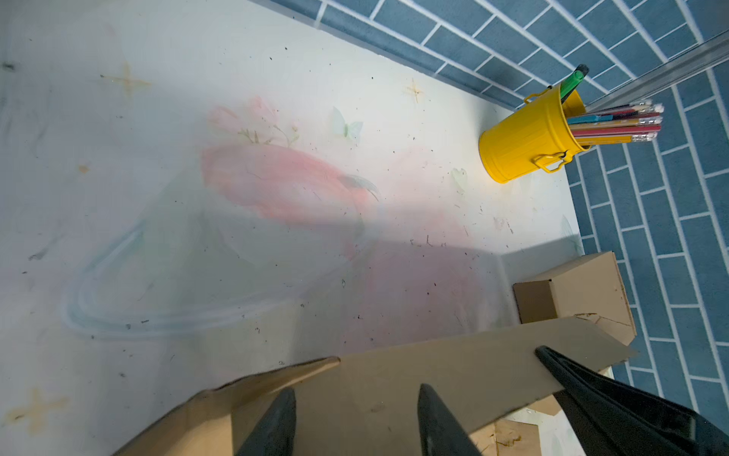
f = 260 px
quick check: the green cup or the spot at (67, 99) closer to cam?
Not in view
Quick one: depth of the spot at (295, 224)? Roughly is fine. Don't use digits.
Twenty-five centimetres
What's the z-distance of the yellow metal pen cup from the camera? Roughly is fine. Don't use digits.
Thirty-eight centimetres
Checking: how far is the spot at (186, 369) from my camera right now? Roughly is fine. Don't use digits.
Nineteen centimetres
